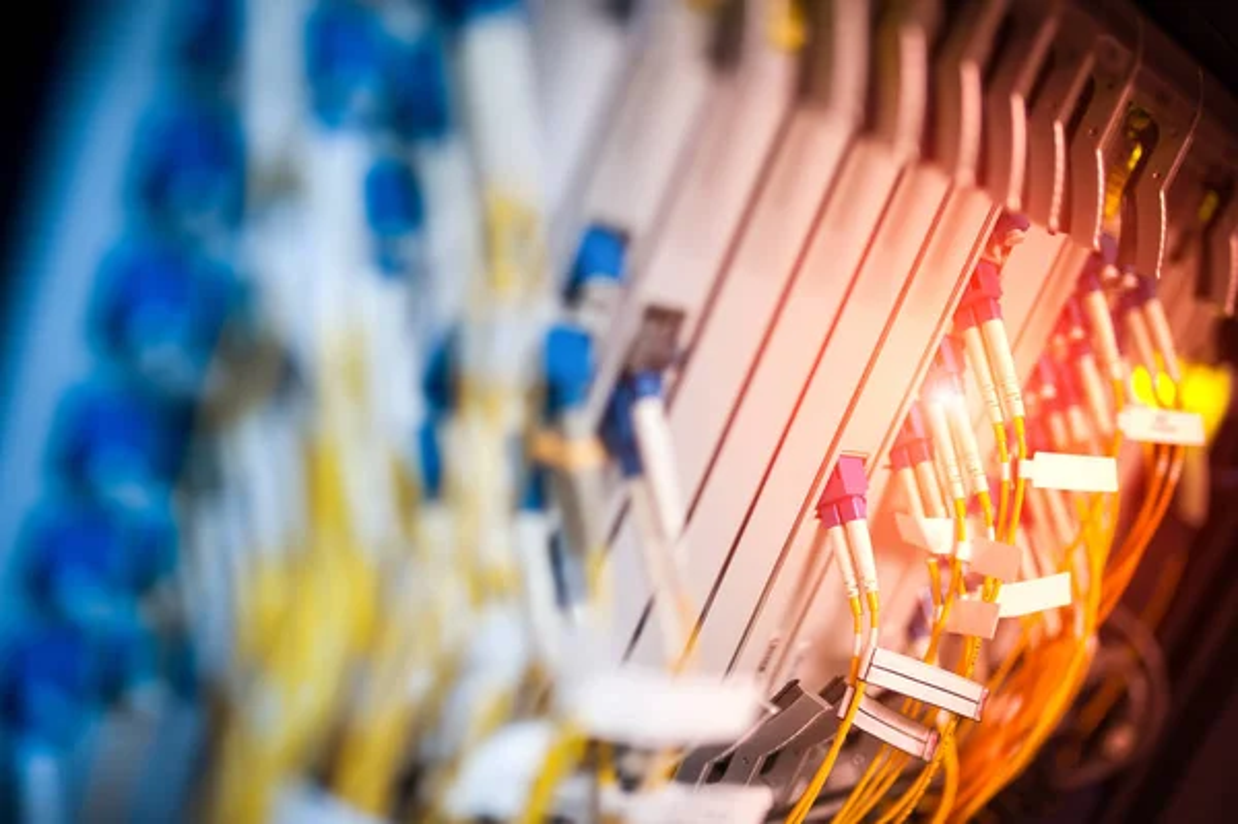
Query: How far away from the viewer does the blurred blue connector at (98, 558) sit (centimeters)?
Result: 14.1 centimetres
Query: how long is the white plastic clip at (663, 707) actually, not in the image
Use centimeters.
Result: 2.4 centimetres
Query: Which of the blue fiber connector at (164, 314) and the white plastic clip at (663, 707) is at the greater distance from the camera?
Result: the white plastic clip
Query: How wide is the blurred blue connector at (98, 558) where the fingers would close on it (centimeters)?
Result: 1.4 centimetres
